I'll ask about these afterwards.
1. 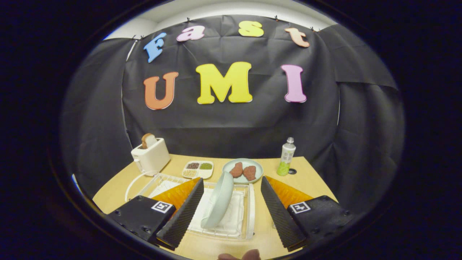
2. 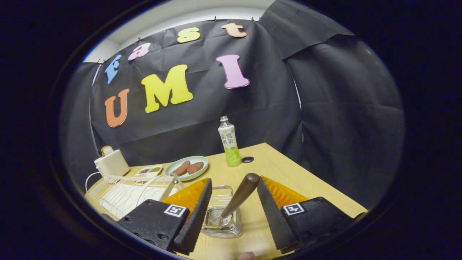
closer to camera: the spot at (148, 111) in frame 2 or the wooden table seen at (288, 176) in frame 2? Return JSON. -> {"answer": "wooden table seen at (288, 176) in frame 2"}
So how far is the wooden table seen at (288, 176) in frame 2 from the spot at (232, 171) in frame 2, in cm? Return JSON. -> {"answer_cm": 19.0}
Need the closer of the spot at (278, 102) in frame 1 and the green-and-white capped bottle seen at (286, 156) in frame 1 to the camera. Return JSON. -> {"answer": "green-and-white capped bottle seen at (286, 156) in frame 1"}
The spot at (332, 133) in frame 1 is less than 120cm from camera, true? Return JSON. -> {"answer": true}
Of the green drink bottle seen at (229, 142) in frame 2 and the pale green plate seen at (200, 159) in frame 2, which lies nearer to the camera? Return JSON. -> {"answer": "green drink bottle"}
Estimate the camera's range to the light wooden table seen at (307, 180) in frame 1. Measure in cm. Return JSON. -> {"answer_cm": 43.1}
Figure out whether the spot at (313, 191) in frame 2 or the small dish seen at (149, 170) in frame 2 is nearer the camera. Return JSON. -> {"answer": "spot at (313, 191) in frame 2"}
